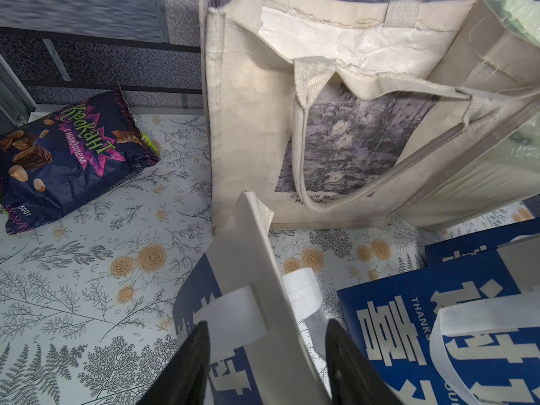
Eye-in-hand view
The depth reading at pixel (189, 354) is 2.9 inches.
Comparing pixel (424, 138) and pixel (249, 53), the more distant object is pixel (424, 138).
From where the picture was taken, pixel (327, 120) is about 10.4 inches away.
